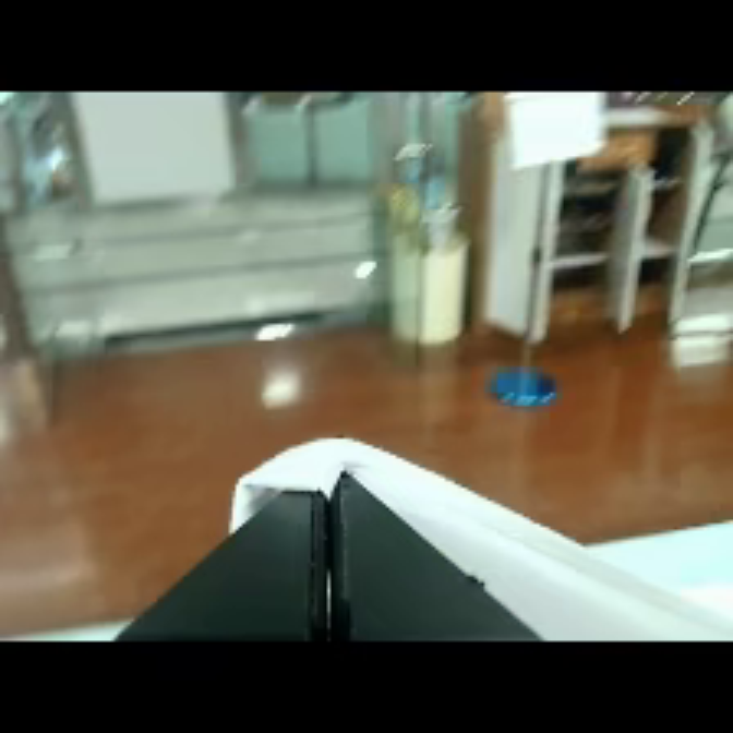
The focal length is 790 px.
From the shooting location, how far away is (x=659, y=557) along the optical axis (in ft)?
3.321
